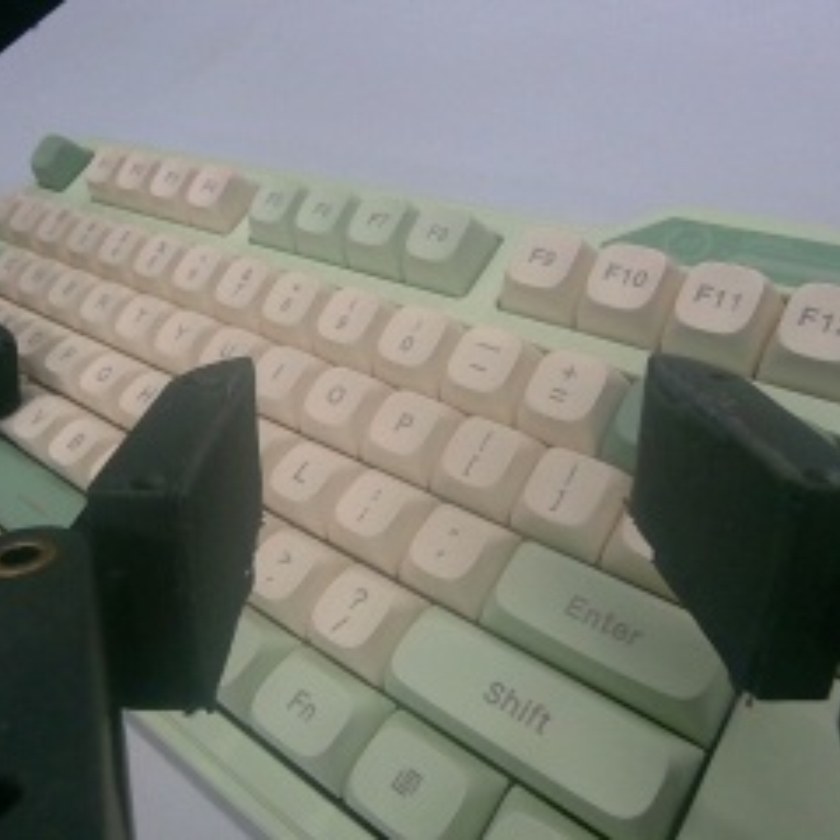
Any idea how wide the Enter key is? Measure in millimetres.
17 millimetres
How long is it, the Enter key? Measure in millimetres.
39 millimetres
